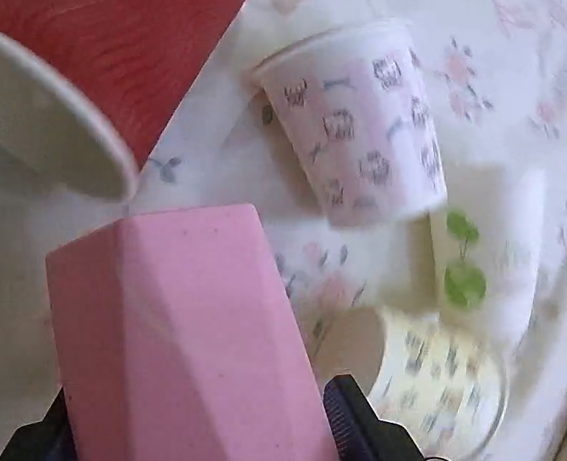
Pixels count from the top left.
is the spot at (439, 367) behind the spot at (506, 113) depth-wise
Yes or no? No.
is the spot at (178, 431) behind the spot at (294, 99) depth-wise
Yes or no? No.
is the spot at (346, 107) behind the spot at (562, 337) depth-wise
Yes or no? No.
How far is the spot at (43, 158) from where the picture was taken? [millimetres] Number only. 136
